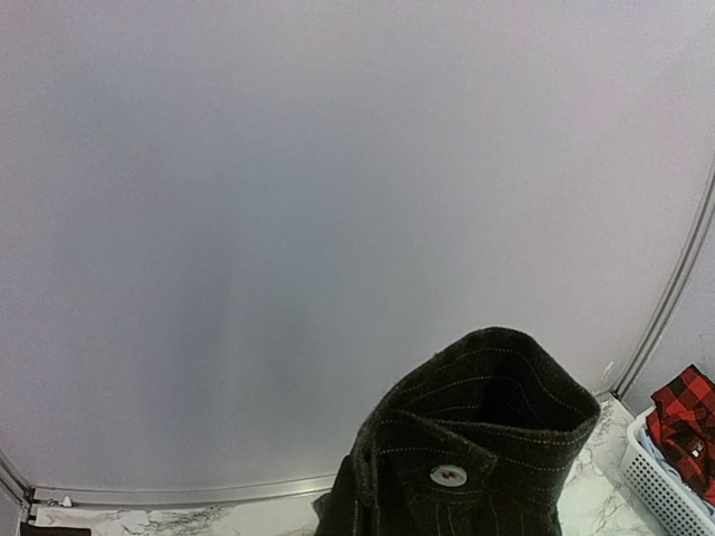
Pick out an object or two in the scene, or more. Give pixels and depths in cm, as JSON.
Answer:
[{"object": "buttoned cuff", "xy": [468, 447], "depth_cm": 8.7}]

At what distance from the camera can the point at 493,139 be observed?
332 mm

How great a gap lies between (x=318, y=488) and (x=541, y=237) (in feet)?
1.497

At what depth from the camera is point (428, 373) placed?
0.324 feet

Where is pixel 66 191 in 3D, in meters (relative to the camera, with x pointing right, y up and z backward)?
(-0.241, 0.068, -0.234)

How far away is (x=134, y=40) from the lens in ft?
0.660

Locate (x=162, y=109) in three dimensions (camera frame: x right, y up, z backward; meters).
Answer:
(-0.151, 0.123, -0.235)

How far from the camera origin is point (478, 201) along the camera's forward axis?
36.1 cm

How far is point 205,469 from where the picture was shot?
0.431m

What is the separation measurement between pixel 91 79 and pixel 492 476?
1.087ft

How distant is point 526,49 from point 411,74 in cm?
12.7

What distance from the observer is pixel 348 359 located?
1.332 ft

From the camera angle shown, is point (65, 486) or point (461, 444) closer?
point (461, 444)

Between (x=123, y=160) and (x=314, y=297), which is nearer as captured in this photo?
(x=123, y=160)

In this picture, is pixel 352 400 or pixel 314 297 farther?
pixel 352 400

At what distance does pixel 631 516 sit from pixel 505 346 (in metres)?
0.645

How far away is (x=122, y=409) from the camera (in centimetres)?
34.8

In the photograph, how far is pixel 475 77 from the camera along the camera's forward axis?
295 mm
